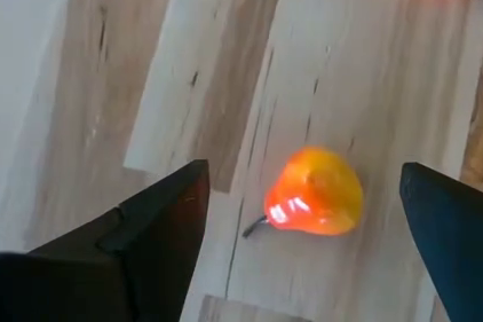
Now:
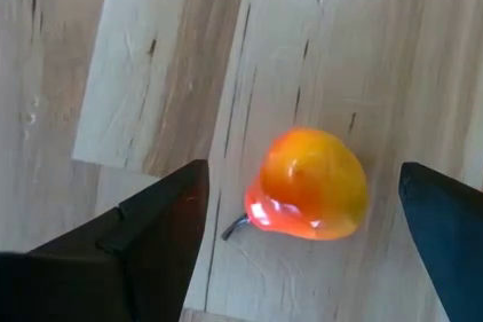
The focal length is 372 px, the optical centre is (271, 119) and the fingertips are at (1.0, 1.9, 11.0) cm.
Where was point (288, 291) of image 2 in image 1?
[296, 281]
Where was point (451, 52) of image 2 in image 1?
[430, 93]
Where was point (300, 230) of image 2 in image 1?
[310, 227]
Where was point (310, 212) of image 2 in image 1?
[319, 213]
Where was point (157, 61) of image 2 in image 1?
[197, 90]
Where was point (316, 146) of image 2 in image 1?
[324, 160]
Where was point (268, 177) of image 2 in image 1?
[285, 184]
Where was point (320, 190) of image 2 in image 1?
[327, 195]
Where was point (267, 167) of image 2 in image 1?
[284, 177]
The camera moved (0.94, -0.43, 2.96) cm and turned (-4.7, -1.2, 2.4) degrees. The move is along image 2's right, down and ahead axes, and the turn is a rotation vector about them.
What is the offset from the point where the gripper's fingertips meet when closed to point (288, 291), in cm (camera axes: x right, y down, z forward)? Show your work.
Same point in image 1: (296, 281)
Lens distortion: small
Without the rotation = (296, 281) rotated by (4.7, 1.2, -2.4) degrees = (309, 245)
Disparity in y = 245 - 291 = -46 px
Pixels from centre = 245 - 119 = 126 px
Depth = (focal length * move down - pixels from centre * move ahead) / disparity = (372 * (-0.43) - 126 * 2.96) / (-46) = (-159.96 - 372.96) / (-46) = -532.92 / (-46) = 11.6 cm
Right of the camera = (x - centre x) * depth / focal length = (288 - 271) * 11.6 / 372 = 0.5 cm
Down from the camera = (y - centre y) * depth / focal length = (291 - 119) * 11.6 / 372 = 5.4 cm
From the fingertips = (right, down, depth) - fingertips = (0.5, 5.4, 11.6) - (1.0, 1.9, 11.0) = (-0.5, 3.5, 0.6) cm
Would closing now pinch that exact spot? no
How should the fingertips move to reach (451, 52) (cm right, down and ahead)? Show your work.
Same point in image 1: (430, 93)
Lens distortion: small
Without the rotation = (430, 93) rotated by (4.7, 1.2, -2.4) degrees = (439, 55)
Disparity in x = 439 - 451 = -12 px
Pixels from centre = 439 - 271 = 168 px
Depth = (focal length * move right - pixels from centre * move ahead) / disparity = (372 * 0.94 - 168 * 2.96) / (-12) = (349.68 - 497.28) / (-12) = -147.6 / (-12) = 12.3 cm
Right of the camera = (x - centre x) * depth / focal length = (451 - 271) * 12.3 / 372 = 6.0 cm
Down from the camera = (y - centre y) * depth / focal length = (52 - 119) * 12.3 / 372 = -2.2 cm
From the fingertips = (right, down, depth) - fingertips = (6.0, -2.2, 12.3) - (1.0, 1.9, 11.0) = (5.0, -4.1, 1.3) cm
Would closing now pinch that exact spot? no
